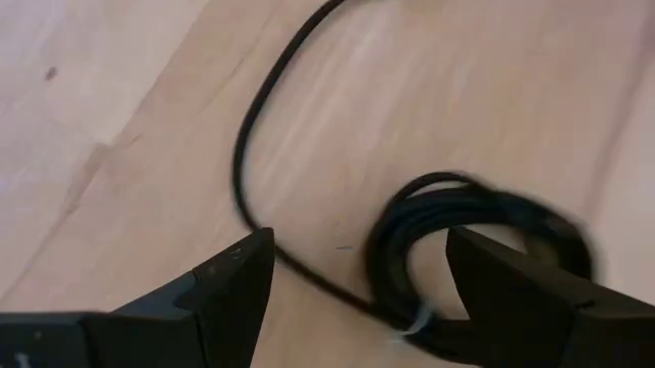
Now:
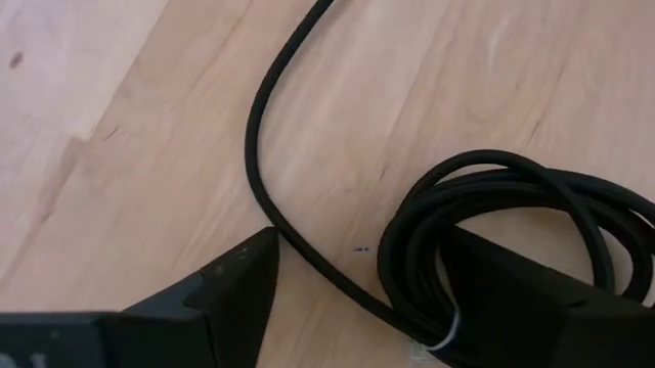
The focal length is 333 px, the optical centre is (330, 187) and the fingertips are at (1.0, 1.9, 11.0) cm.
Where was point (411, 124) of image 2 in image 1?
[391, 143]
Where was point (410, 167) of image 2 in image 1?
[388, 180]
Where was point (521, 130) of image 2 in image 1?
[481, 149]
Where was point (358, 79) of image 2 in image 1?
[347, 106]
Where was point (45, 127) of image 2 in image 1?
[73, 133]
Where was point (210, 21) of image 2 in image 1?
[224, 51]
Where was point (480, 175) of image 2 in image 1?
[445, 191]
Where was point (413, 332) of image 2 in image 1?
[393, 319]
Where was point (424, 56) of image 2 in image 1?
[401, 91]
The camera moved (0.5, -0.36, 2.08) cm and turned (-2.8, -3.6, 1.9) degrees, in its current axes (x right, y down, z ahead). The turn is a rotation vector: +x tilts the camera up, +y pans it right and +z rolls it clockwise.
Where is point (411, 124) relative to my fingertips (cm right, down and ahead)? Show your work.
Match in image 1: (391, 143)
Lens distortion: small
Corrected for the turn = (391, 143) rotated by (2.8, 3.6, -1.9) degrees = (412, 123)
Disparity in x = 412 - 411 = 1 px, too small to triangulate
Estimated depth ~ 11.8 cm
Right of the camera = (x - centre x) * depth / focal length = (411 - 330) * 11.8 / 333 = 2.9 cm
Down from the camera = (y - centre y) * depth / focal length = (124 - 187) * 11.8 / 333 = -2.2 cm
Offset = (right, down, depth) - fingertips = (2.9, -2.2, 11.8) - (1.0, 1.9, 11.0) = (1.9, -4.1, 0.8) cm
Between the fingers? no
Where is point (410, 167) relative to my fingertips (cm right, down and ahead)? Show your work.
Match in image 1: (388, 180)
Lens distortion: small
Corrected for the turn = (388, 180) rotated by (2.8, 3.6, -1.9) degrees = (409, 161)
Disparity in y = 161 - 167 = -6 px, too small to triangulate
Estimated depth ~ 11.6 cm
Right of the camera = (x - centre x) * depth / focal length = (410 - 330) * 11.6 / 333 = 2.8 cm
Down from the camera = (y - centre y) * depth / focal length = (167 - 187) * 11.6 / 333 = -0.7 cm
Offset = (right, down, depth) - fingertips = (2.8, -0.7, 11.6) - (1.0, 1.9, 11.0) = (1.8, -2.6, 0.6) cm
Between the fingers? no
